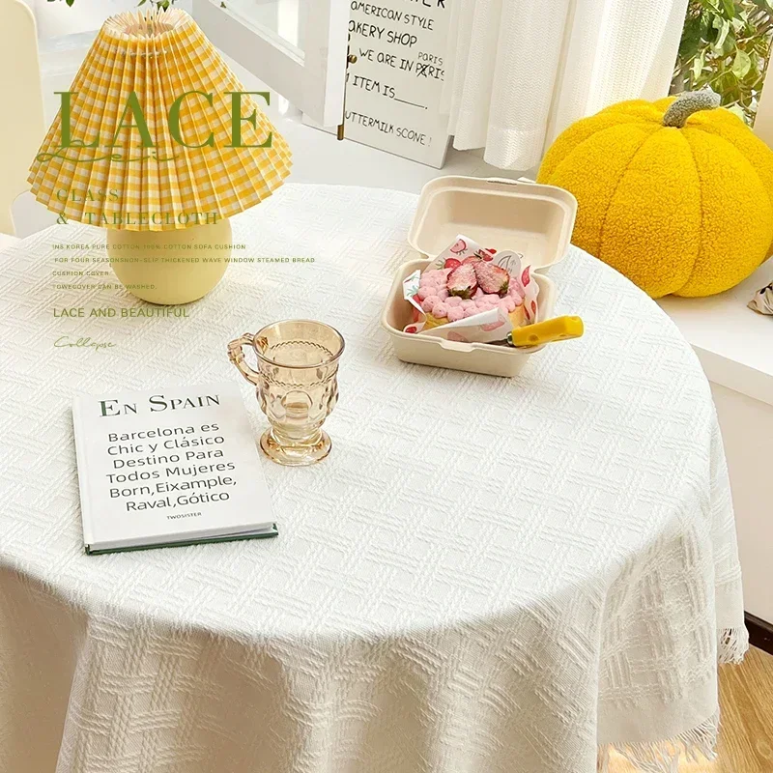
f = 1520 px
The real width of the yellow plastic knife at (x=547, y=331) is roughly 0.02 meters.
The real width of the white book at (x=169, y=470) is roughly 0.16 meters.
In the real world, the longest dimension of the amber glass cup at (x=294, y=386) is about 0.13 meters.
